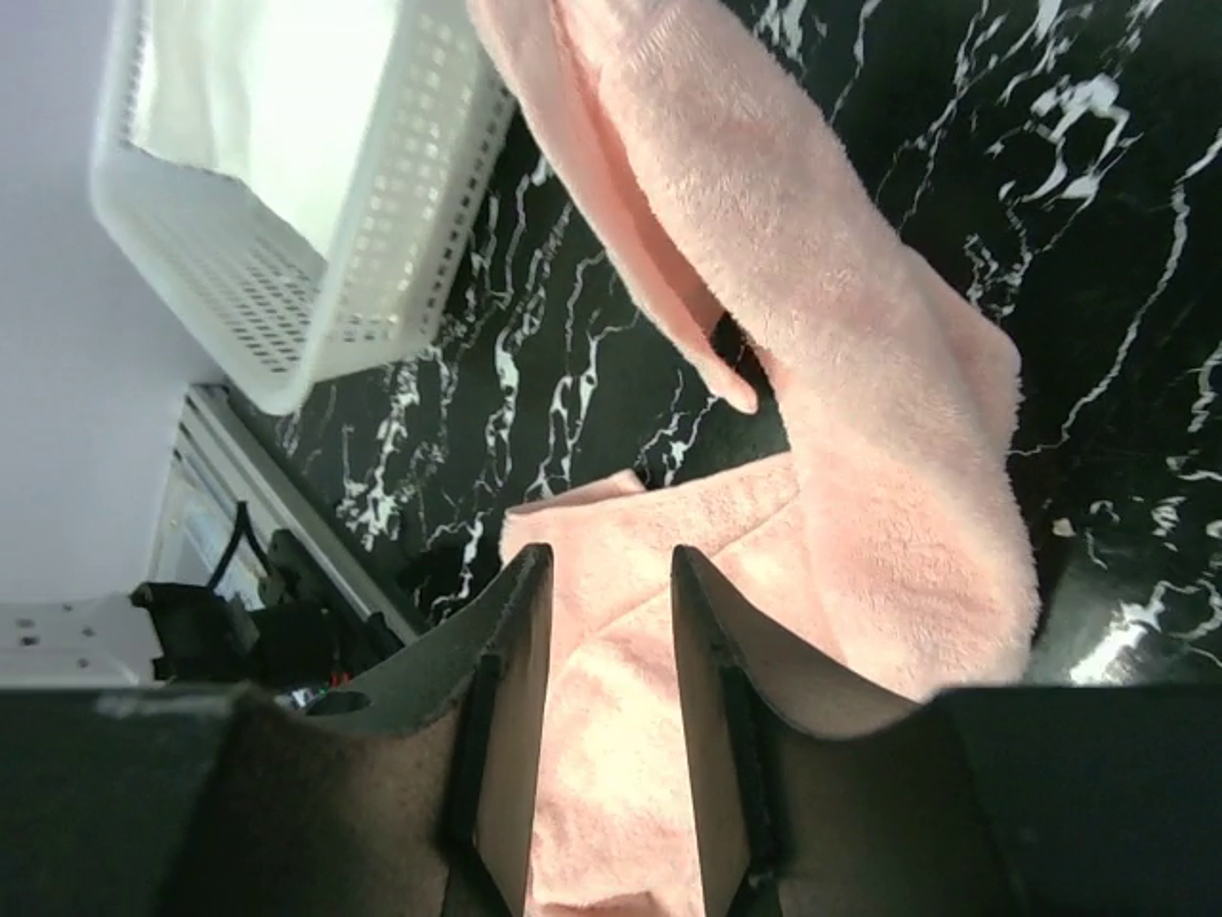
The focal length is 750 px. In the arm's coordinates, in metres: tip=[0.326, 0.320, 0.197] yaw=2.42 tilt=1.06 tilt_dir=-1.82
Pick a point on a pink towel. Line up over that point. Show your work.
Pink towel: at (875, 539)
Going straight down, the gripper lands at: (875, 525)
Offset right in the image ≈ 0.000 m
Offset up in the image ≈ -0.006 m
Image right, in the arm's axes = (cos(yaw), sin(yaw)) = (cos(2.42), sin(2.42)) = (-0.751, 0.661)
Image up, in the arm's axes = (-sin(yaw), cos(yaw)) = (-0.661, -0.751)
Move = offset right * image right + offset up * image up = 0.000 * (-0.751, 0.661) + (-0.006) * (-0.661, -0.751) = (0.004, 0.005) m
New position = tip + move = (0.326, 0.320) + (0.004, 0.005) = (0.330, 0.325) m
Distance to move = sqrt(0.004^2 + 0.005^2) = 0.006 m
Already lined up (within 0.02 m)? 0.006 < 0.02, so yes
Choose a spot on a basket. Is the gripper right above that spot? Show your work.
Basket: at (287, 316)
Going straight down, the gripper lands at: (875, 525)
Offset right in the image ≈ -0.359 m
Offset up in the image ≈ 0.121 m
Image right, in the arm's axes = (cos(yaw), sin(yaw)) = (cos(2.42), sin(2.42)) = (-0.751, 0.661)
Image up, in the arm's axes = (-sin(yaw), cos(yaw)) = (-0.661, -0.751)
Move = offset right * image right + offset up * image up = -0.359 * (-0.751, 0.661) + 0.121 * (-0.661, -0.751) = (0.190, -0.328) m
New position = tip + move = (0.326, 0.320) + (0.190, -0.328) = (0.516, -0.008) m
Distance to move = sqrt(0.190^2 + (-0.328)^2) = 0.379 m
Lined up (within 0.02 m)? 0.379 >= 0.02, so no
